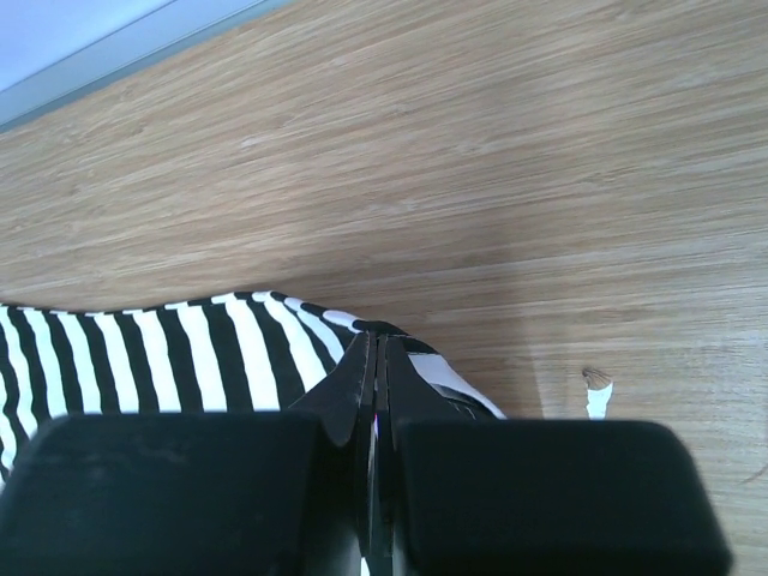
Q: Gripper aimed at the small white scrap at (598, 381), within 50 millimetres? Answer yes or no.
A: No.
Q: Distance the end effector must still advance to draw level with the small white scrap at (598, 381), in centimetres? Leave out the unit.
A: 0.7
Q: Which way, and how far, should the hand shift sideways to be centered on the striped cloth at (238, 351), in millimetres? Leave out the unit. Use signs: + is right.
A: -78
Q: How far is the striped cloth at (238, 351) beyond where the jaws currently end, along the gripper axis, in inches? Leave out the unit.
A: 2.2
